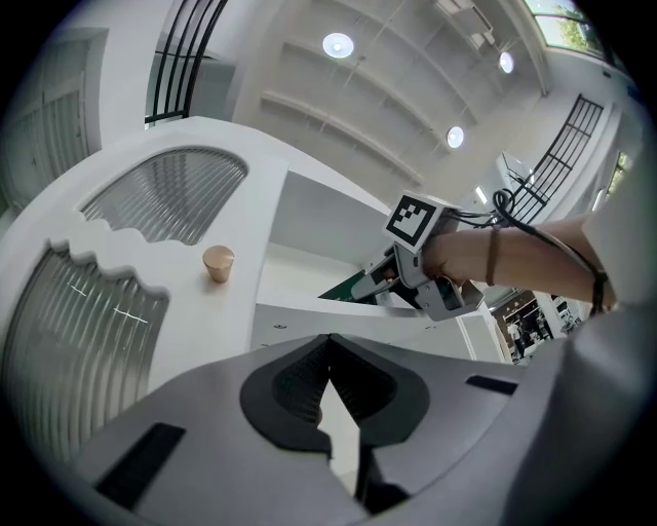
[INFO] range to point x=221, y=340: 7.9 cm.
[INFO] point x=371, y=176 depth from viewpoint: 424.1 cm.
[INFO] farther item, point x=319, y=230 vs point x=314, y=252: Point x=314, y=252.
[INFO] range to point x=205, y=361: 6.8 cm.
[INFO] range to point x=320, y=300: 15.1 cm.
